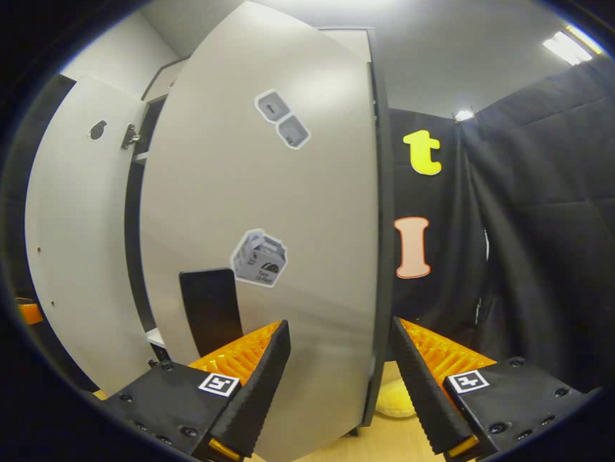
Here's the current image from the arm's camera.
* **farther object (the spot at pixel (525,294) | the spot at pixel (506,228)):** The spot at pixel (506,228).
* **the spot at pixel (487,295) depth:** 70.1 centimeters.
* **the spot at pixel (427,82) camera depth:** 89.2 centimeters.
* **closer: the spot at pixel (355,331) or the spot at pixel (442,163):** The spot at pixel (355,331).
* **Euclidean the spot at pixel (355,331)–the spot at pixel (427,82):** 143.1 centimeters.
* **the spot at pixel (502,105) depth estimate:** 52.4 centimeters.
